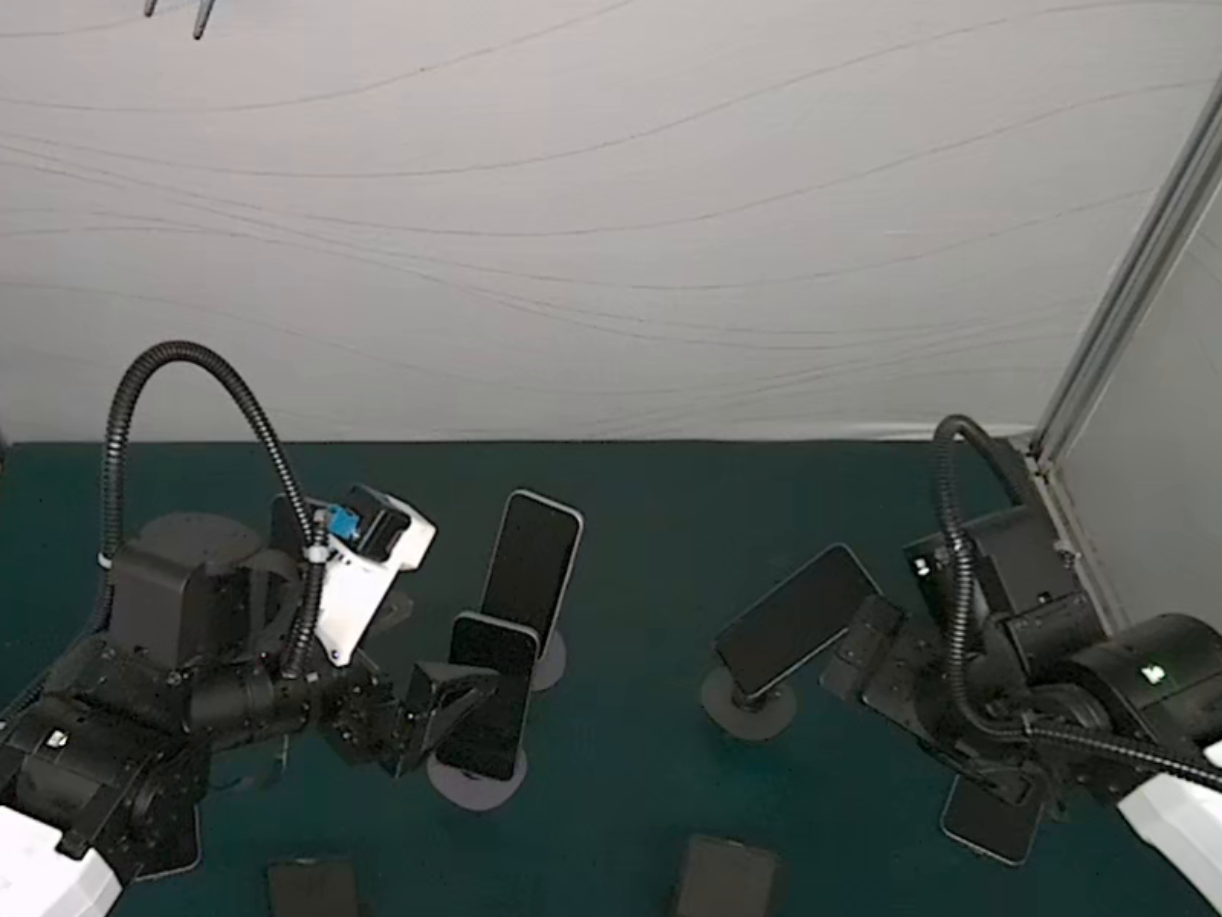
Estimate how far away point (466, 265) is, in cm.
110.3
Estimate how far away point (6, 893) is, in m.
0.462
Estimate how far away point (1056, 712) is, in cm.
50.1
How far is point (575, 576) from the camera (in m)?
0.971
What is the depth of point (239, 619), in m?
0.545
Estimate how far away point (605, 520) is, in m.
0.956
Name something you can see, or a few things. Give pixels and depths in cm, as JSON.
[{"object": "back right round stand", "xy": [761, 716], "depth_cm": 103.1}, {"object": "back centre phone", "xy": [538, 543], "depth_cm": 97.2}]
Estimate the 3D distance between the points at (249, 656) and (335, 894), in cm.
30.7
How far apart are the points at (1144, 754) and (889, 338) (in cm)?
79.7
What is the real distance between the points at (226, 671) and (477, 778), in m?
0.415
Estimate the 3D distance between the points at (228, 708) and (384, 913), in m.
0.402
